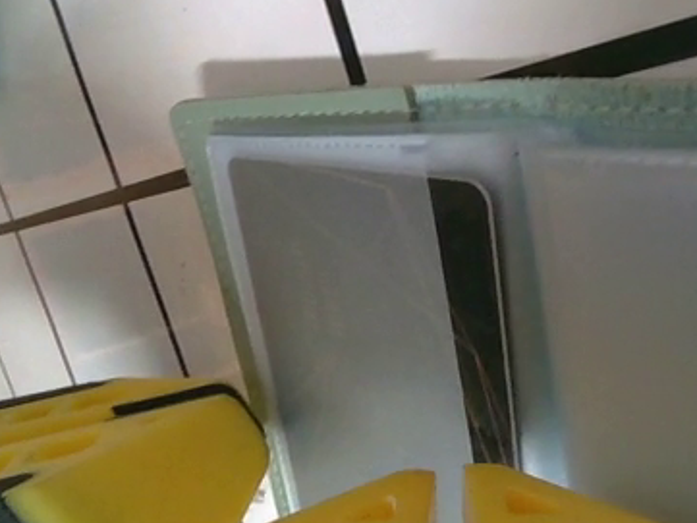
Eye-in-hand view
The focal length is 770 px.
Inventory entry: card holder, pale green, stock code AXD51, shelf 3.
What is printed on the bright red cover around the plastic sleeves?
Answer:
The cover isn't red; it is pale green, and no printing can be seen on it.
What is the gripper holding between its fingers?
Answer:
Nothing that can be seen
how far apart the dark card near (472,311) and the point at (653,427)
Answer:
3 centimetres
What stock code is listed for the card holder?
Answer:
The stock code listed for the card holder is AXD51.
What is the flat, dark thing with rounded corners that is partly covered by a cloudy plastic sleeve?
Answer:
It looks like a card tucked into a clear pocket.
